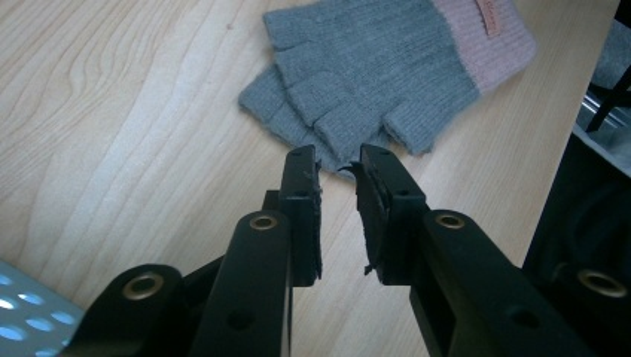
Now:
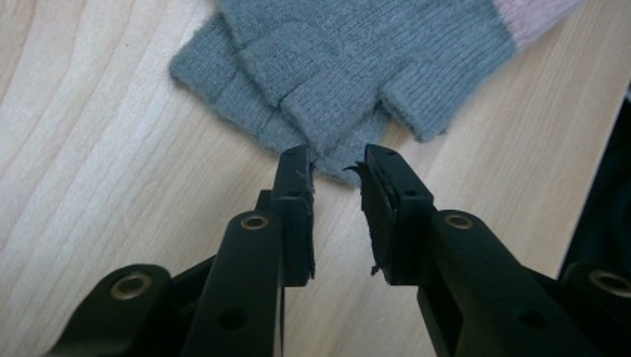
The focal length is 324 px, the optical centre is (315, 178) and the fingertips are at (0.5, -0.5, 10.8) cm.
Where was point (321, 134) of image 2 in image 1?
[341, 146]
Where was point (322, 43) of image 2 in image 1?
[343, 86]
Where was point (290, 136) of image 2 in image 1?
[320, 147]
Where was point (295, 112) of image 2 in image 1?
[324, 129]
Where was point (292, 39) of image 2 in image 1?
[323, 82]
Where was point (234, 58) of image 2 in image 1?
[282, 94]
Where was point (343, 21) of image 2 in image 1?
[357, 72]
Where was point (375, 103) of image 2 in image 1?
[379, 127]
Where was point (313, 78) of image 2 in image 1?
[336, 108]
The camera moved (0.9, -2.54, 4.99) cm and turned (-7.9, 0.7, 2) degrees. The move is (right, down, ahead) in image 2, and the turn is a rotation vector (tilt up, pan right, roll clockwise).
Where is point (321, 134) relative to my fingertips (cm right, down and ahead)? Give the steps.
Match in image 1: (341, 146)
Lens distortion: small
With the camera's turn undone = (341, 146) rotated by (7.9, -0.7, -2) degrees = (336, 99)
Parallax in y = 99 - 134 = -35 px
Pixels from centre = 99 - 178 = -79 px
Depth = (focal length * move down - pixels from centre * move ahead) / parallax = (324 * (-2.54) - (-79) * 4.99) / (-35) = (-822.96 - (-394.21)) / (-35) = -428.75 / (-35) = 12.2 cm
Right of the camera = (x - centre x) * depth / focal length = (321 - 315) * 12.2 / 324 = 0.2 cm
Down from the camera = (y - centre y) * depth / focal length = (134 - 178) * 12.2 / 324 = -1.7 cm
Offset = (right, down, depth) - fingertips = (0.2, -1.7, 12.2) - (0.5, -0.5, 10.8) = (-0.3, -1.2, 1.4) cm
Between the fingers? no
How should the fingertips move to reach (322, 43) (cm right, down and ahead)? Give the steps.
Match in image 1: (343, 86)
Lens distortion: small
With the camera's turn undone = (343, 86) rotated by (7.9, -0.7, -2) degrees = (336, 35)
Parallax in x = 336 - 322 = 14 px
Pixels from centre = 336 - 315 = 21 px
Depth = (focal length * move right - pixels from centre * move ahead) / parallax = (324 * 0.9 - 21 * 4.99) / 14 = (291.6 - 104.79) / 14 = 186.81 / 14 = 13.3 cm
Right of the camera = (x - centre x) * depth / focal length = (322 - 315) * 13.3 / 324 = 0.3 cm
Down from the camera = (y - centre y) * depth / focal length = (43 - 178) * 13.3 / 324 = -5.5 cm
Offset = (right, down, depth) - fingertips = (0.3, -5.5, 13.3) - (0.5, -0.5, 10.8) = (-0.2, -5.0, 2.5) cm
Between the fingers? no
